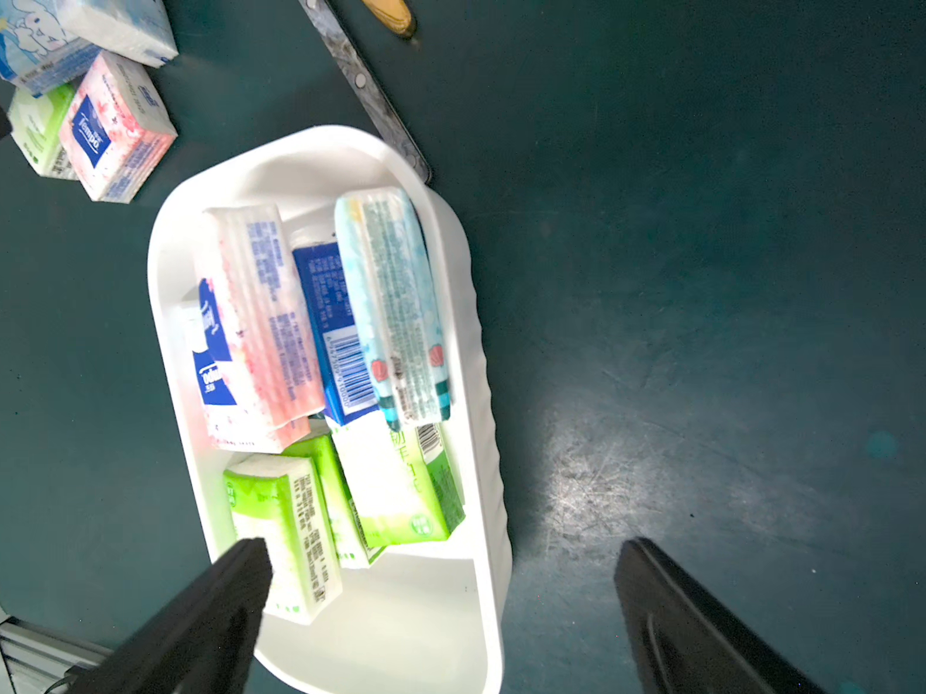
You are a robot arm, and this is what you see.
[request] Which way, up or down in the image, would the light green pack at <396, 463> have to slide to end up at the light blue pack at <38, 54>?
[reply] Up
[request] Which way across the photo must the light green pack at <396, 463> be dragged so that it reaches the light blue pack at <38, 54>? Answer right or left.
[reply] Left
